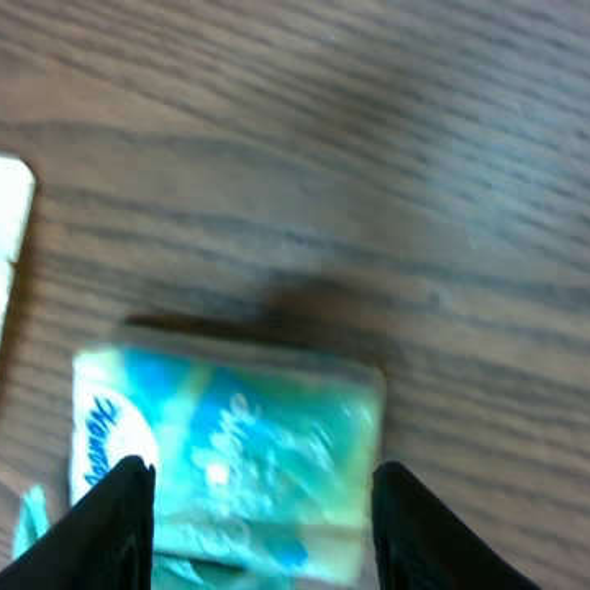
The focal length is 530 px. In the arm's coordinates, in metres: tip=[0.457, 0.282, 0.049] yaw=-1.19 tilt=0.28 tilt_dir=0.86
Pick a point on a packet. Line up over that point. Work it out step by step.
Packet: pixel (246, 417)
Spot straight below the gripper: (284, 455)
Offset right in the picture ≈ -0.008 m
Offset up in the picture ≈ 0.007 m
Picture right, in the arm's axes = (cos(yaw), sin(yaw)) = (cos(-1.19), sin(-1.19)) = (0.372, -0.928)
Picture up, in the arm's axes = (-sin(yaw), cos(yaw)) = (0.928, 0.372)
Move = offset right × picture right + offset up × picture up = -0.008 × (0.372, -0.928) + 0.007 × (0.928, 0.372) = (0.004, 0.010) m
Goal = tip + move = (0.457, 0.282) + (0.004, 0.010) = (0.461, 0.292) m
Length of the move = √(0.004² + 0.010²) = 0.011 m
Lined up before the move (within 0.02 m)? 0.011 < 0.02, so yes
